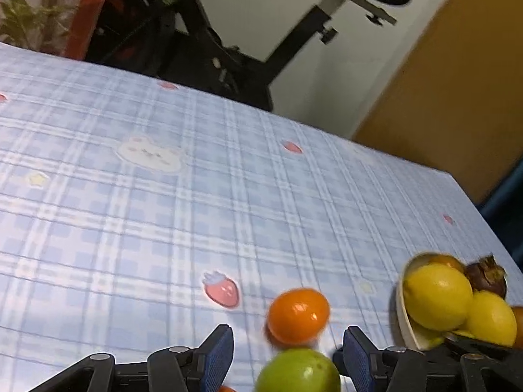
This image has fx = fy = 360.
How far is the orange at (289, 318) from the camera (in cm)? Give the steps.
Actual span ~ 3.8 cm
Edge pixels: (266, 318), (329, 318)
Apparent span = 329 - 266 = 63 px
Distance = focal length * actual span / apparent span = 360 * 3.8 / 63 = 21.7 cm
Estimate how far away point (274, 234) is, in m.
0.292
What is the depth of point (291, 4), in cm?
104.6
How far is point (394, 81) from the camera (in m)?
0.613
